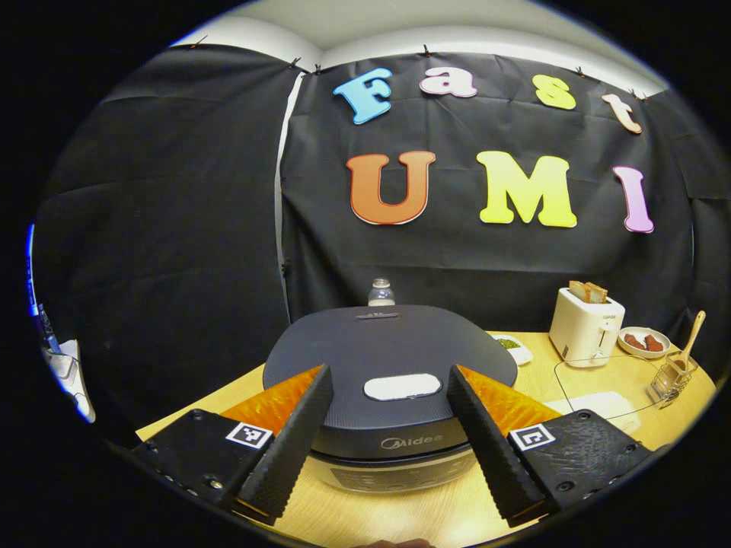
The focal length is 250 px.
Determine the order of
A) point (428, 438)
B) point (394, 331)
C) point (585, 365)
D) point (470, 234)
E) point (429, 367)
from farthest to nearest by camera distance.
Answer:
point (470, 234) > point (585, 365) > point (394, 331) > point (429, 367) > point (428, 438)

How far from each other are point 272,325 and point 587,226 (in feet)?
3.854

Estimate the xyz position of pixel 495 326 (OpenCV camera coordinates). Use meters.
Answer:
(0.409, 0.194, 0.679)

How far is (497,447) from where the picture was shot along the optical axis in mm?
57

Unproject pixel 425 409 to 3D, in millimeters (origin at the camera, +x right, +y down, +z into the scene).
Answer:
(34, 97, 128)

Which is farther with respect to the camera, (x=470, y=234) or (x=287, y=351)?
(x=470, y=234)

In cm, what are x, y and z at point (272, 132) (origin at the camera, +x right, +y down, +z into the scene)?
(-39.6, -63.2, 76.1)

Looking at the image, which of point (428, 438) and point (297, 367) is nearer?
point (428, 438)

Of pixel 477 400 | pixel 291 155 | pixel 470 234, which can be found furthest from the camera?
pixel 291 155

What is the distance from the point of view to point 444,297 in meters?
0.721

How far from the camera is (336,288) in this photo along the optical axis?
2.796 ft

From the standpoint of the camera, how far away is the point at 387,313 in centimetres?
30.1

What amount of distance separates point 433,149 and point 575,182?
502 millimetres

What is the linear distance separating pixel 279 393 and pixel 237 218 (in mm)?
782

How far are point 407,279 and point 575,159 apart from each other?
2.553 ft

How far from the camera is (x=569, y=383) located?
0.285 meters

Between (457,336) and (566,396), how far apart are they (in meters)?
0.290

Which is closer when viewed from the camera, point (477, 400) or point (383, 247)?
point (477, 400)

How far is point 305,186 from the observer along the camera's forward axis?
83.1cm

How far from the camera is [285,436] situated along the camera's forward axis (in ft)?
0.243

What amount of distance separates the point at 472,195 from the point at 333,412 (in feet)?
2.396

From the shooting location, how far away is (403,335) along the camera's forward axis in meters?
0.238

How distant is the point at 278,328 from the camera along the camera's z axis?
2.865 feet
